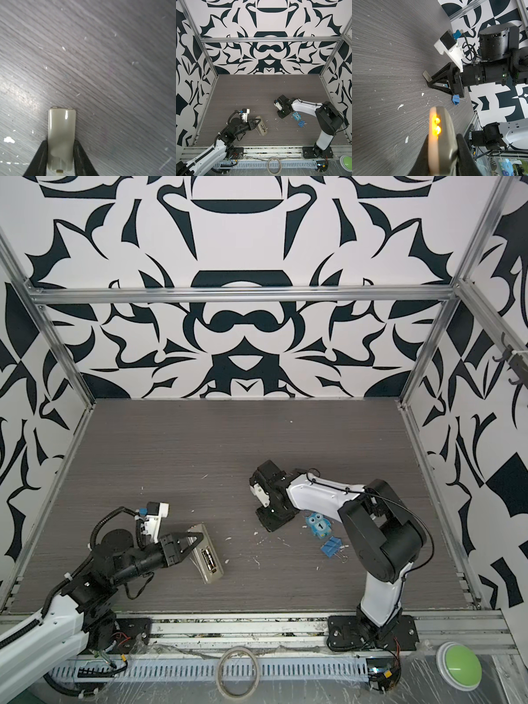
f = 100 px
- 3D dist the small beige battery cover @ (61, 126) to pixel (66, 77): 4.0cm
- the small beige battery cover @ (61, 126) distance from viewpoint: 8.3cm
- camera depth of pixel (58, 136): 8.3cm
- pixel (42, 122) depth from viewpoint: 8.4cm
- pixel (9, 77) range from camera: 6.9cm
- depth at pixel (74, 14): 7.0cm
